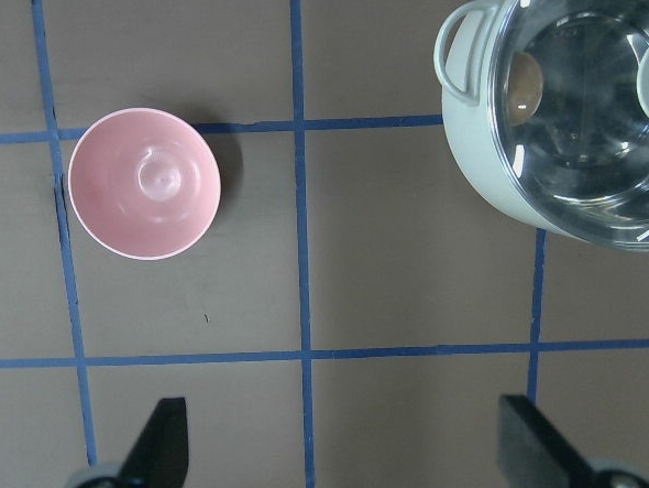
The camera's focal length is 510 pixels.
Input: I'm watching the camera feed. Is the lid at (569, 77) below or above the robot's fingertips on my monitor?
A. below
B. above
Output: B
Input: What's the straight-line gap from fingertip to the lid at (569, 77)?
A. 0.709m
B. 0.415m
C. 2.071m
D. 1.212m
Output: B
